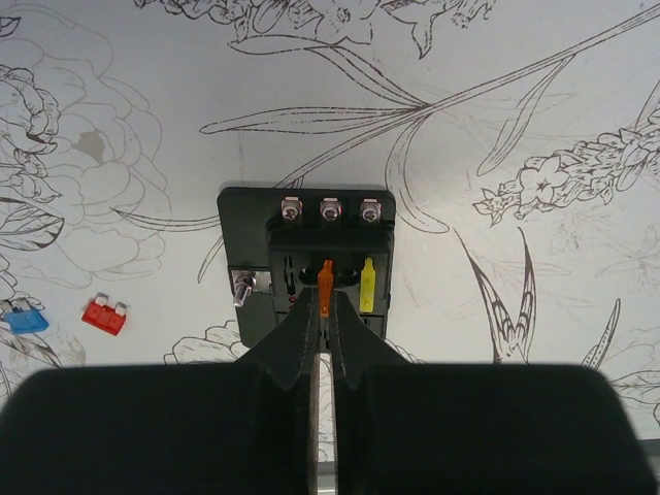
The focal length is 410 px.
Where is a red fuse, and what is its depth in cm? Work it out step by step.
Position in the image: (99, 315)
Endpoints: (88, 305), (123, 322)
Size in the image = √((123 − 88)² + (322 − 305)²) = 39 px
Real size ≈ 1.9 cm
Depth = focal length × real size ÷ size in the image = 410 × 1.9 ÷ 39 = 20.0 cm
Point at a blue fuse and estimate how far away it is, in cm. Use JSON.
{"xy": [24, 319], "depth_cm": 20.9}
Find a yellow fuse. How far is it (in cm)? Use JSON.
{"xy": [367, 281], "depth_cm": 15.4}
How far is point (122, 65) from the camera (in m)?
0.140
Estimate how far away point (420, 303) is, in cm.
18.7
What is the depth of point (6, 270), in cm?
19.4
